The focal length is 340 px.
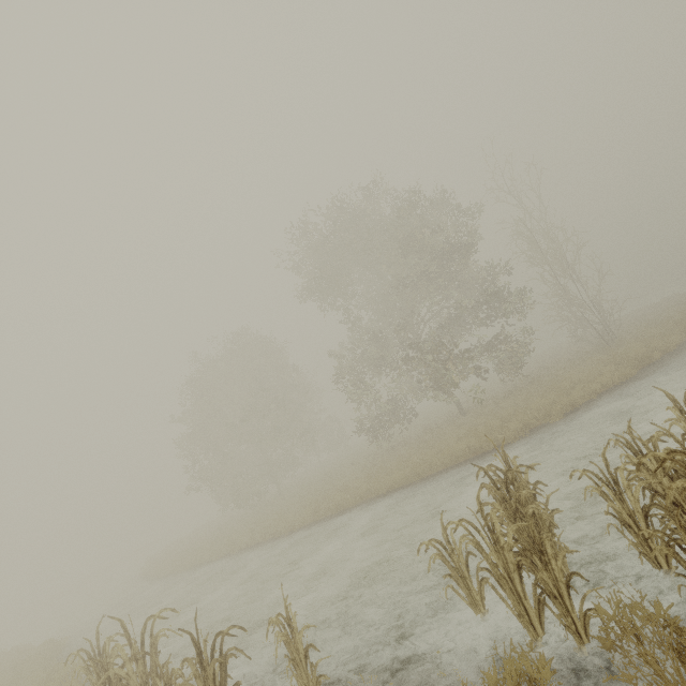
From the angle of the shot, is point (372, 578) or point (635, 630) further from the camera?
point (372, 578)

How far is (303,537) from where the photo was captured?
563 inches

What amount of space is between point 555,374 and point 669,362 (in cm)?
705

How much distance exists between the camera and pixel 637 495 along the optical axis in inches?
161

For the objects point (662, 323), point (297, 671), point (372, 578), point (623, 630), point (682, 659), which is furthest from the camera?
point (662, 323)

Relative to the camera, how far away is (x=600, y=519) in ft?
19.3

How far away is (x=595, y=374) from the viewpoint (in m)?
15.0

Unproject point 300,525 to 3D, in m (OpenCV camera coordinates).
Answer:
(-2.00, 8.62, 16.17)

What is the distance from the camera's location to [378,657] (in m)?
5.17

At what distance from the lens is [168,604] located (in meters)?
14.8

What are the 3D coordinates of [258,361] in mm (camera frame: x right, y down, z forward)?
(-7118, 1587, 29016)

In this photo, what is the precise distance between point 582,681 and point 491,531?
1424 mm

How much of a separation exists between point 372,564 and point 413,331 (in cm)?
1672

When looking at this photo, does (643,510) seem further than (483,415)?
No

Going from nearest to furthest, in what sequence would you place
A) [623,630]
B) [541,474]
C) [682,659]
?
[682,659]
[623,630]
[541,474]

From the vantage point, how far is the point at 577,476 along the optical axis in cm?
780

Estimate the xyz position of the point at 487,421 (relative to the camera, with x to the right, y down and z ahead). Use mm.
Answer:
(6738, 3682, 16031)

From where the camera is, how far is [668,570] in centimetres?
402

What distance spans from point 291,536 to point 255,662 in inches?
363

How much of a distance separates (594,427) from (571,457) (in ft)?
6.63

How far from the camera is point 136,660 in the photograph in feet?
17.4

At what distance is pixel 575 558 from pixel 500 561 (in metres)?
2.01

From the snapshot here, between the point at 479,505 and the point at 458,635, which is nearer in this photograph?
the point at 479,505
